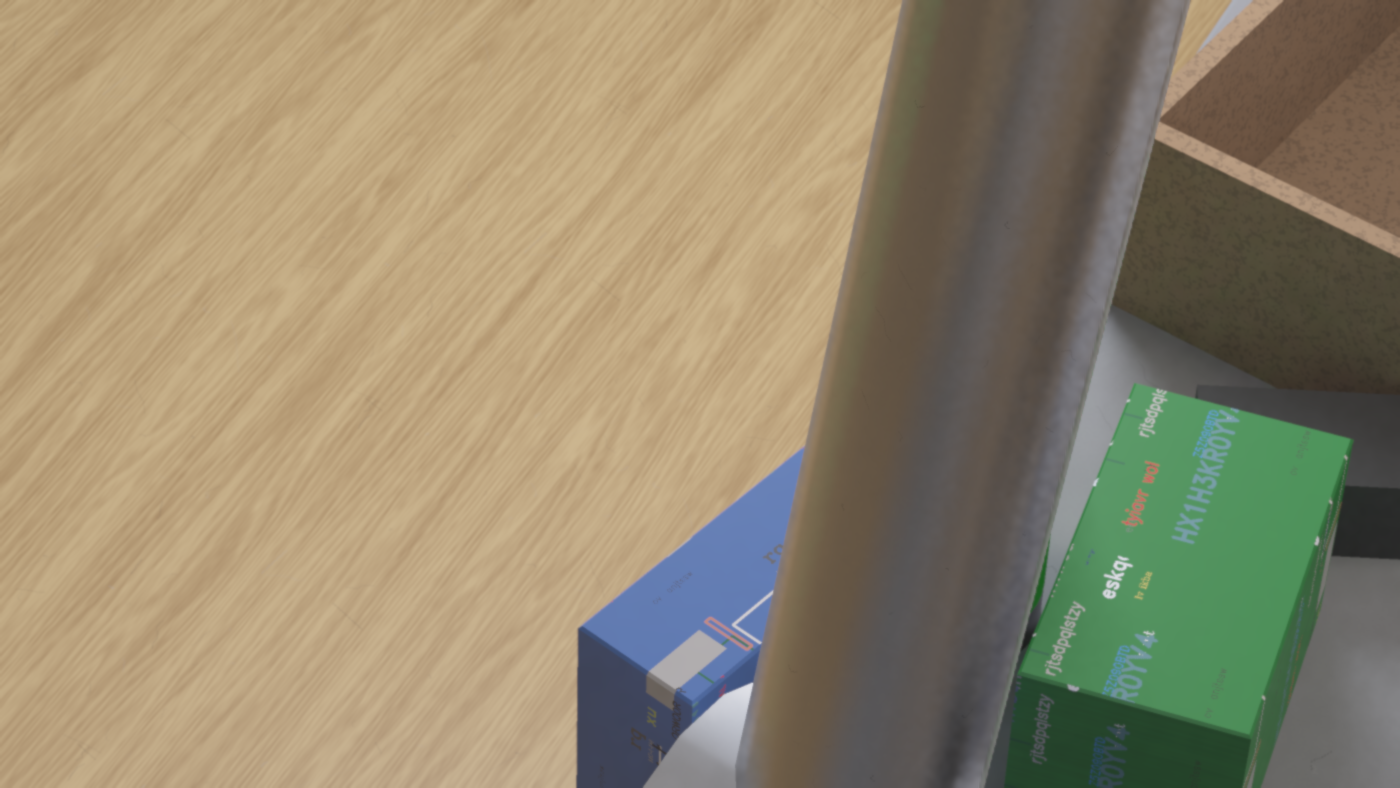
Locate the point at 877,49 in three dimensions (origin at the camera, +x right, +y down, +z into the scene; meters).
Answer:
(0.106, -0.207, 2.511)

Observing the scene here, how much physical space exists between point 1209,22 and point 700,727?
165.4 centimetres

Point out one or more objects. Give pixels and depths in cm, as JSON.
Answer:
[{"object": "box", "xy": [1180, 602], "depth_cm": 116.0}]

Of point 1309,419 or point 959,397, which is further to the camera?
point 1309,419

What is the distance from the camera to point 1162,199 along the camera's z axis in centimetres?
131.1

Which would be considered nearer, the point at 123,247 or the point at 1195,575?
the point at 1195,575

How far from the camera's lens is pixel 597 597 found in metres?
2.19

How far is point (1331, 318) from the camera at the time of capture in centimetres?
129.5

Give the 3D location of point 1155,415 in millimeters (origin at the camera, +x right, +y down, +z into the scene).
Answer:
(132, 6, 1212)

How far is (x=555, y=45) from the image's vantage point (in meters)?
2.50

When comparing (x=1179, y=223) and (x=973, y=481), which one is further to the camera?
(x=1179, y=223)

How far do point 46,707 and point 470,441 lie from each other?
0.28 m

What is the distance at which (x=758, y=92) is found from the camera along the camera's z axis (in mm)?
2480

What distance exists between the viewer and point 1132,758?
114.7cm

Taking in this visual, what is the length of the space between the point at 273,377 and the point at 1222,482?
1168 mm

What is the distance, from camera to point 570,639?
7.102 ft

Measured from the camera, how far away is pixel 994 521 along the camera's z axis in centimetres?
86.0

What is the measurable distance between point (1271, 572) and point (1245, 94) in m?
0.24
